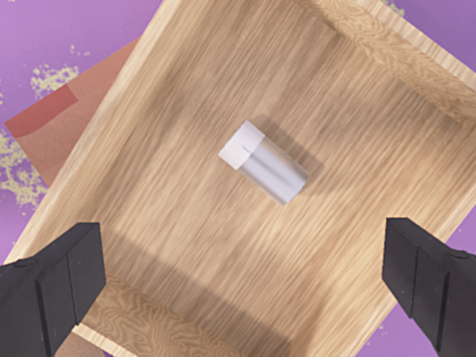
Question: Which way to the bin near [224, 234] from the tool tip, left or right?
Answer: left

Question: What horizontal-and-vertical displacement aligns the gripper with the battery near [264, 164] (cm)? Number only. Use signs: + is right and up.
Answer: +1.5, +0.2

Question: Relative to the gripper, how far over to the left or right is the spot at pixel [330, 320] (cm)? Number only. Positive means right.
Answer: +6.5

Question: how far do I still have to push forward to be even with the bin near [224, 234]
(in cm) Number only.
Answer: 16.7

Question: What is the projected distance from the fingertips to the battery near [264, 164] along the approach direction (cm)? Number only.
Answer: 13.8

